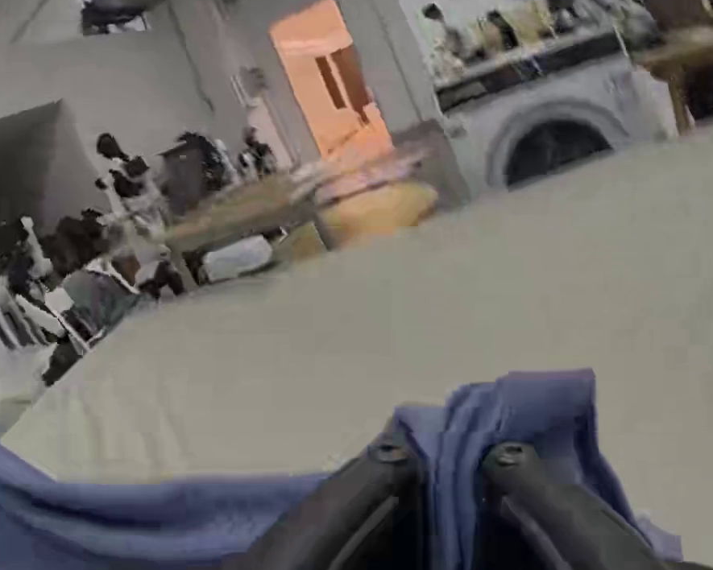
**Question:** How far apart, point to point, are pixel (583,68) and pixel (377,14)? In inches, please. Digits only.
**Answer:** 207.1

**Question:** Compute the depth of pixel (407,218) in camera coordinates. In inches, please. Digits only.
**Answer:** 67.7

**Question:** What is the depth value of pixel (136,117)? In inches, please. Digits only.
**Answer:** 196.6

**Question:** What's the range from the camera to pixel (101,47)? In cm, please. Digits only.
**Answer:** 461.4

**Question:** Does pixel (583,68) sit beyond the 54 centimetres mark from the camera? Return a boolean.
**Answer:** True

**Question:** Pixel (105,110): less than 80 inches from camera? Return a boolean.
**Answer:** False

